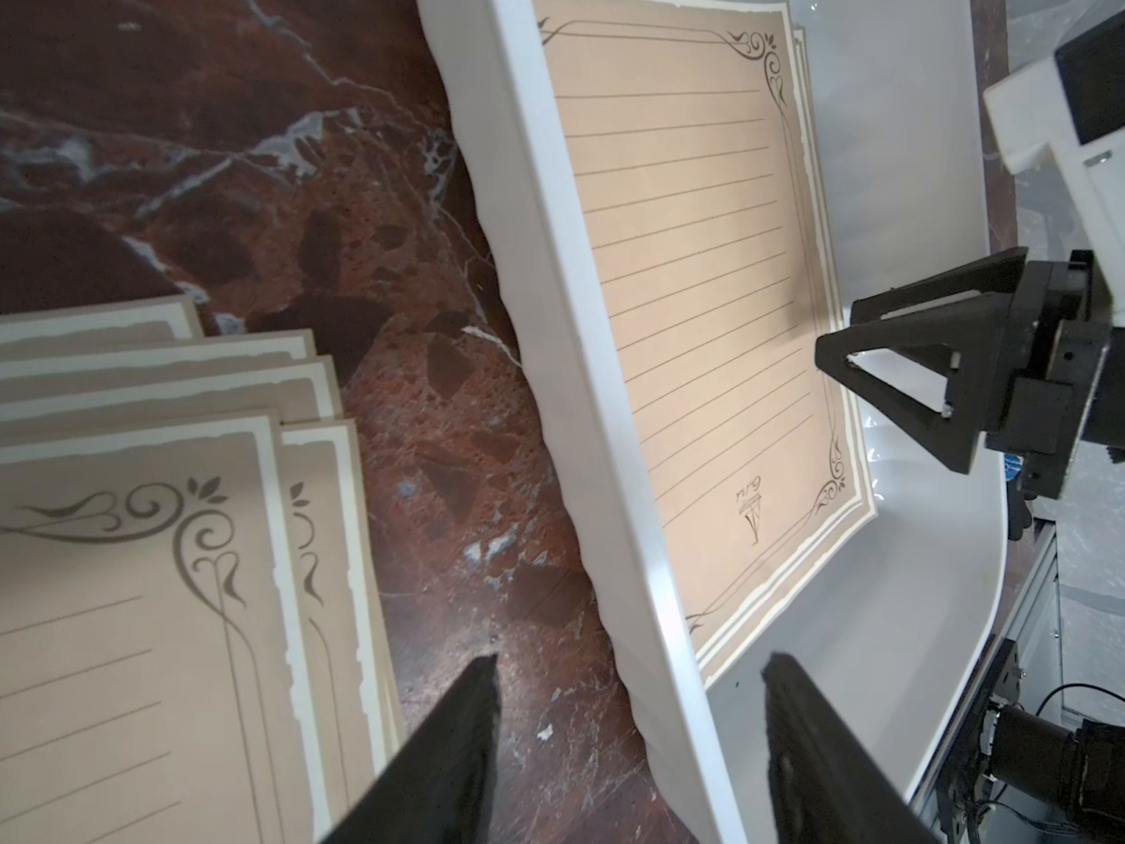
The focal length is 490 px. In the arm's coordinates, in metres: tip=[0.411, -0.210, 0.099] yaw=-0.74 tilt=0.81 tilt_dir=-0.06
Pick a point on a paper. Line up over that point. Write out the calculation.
Paper: at (677, 80)
Going straight down, the gripper lands at: (469, 569)
Error right in the image ≈ 0.084 m
Error up in the image ≈ 0.175 m
Image right, in the arm's axes = (cos(yaw), sin(yaw)) = (cos(-0.74), sin(-0.74)) = (0.738, -0.674)
Image up, in the arm's axes = (-sin(yaw), cos(yaw)) = (0.674, 0.738)
Move = error right · image right + error up · image up = 0.084 · (0.738, -0.674) + 0.175 · (0.674, 0.738) = (0.180, 0.073) m
New position = tip + move = (0.411, -0.210) + (0.180, 0.073) = (0.591, -0.137) m
Length of the move = √(0.180² + 0.073²) = 0.194 m
Lined up already (within 0.02 m)? 0.194 ≥ 0.02, so no
